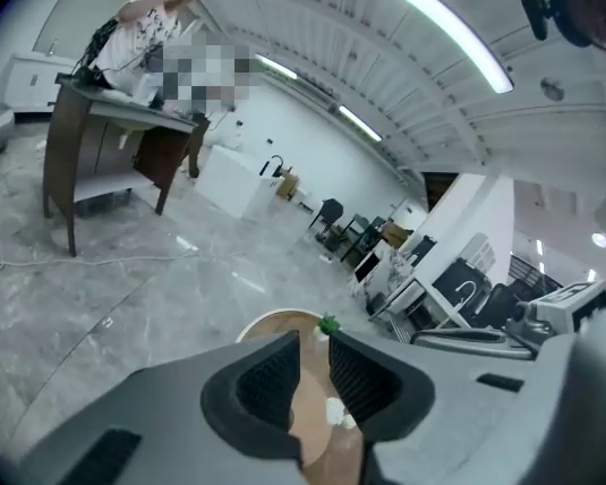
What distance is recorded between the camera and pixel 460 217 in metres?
1.655

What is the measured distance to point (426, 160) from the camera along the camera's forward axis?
3.069 m

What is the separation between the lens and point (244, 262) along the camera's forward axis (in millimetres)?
1363

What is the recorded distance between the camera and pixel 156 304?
2.169 ft

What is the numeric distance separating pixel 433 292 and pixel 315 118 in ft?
15.897

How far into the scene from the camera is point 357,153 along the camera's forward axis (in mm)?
4373

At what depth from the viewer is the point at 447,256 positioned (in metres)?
1.684

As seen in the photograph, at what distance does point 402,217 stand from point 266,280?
5.032m

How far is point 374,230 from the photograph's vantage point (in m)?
2.825

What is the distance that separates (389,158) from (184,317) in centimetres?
531.5

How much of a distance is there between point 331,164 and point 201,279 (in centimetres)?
454.0

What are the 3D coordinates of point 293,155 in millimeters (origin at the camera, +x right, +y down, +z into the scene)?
(-266, -2441, 4528)

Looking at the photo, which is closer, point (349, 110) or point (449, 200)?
point (449, 200)

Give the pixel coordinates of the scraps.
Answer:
[336, 411]

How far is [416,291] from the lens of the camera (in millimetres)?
1869

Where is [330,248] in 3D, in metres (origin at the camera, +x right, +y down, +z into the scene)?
(0.506, 0.115, 3.138)

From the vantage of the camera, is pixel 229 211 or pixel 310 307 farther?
pixel 229 211

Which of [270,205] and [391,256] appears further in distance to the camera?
[270,205]
